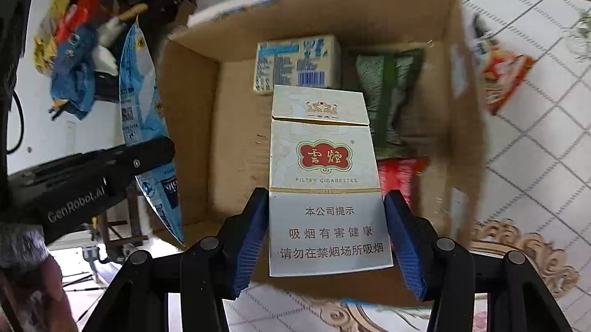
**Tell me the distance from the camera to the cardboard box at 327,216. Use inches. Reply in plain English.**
Looks like 4.5 in.

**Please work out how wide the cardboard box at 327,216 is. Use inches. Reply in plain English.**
Approximately 2.2 in.

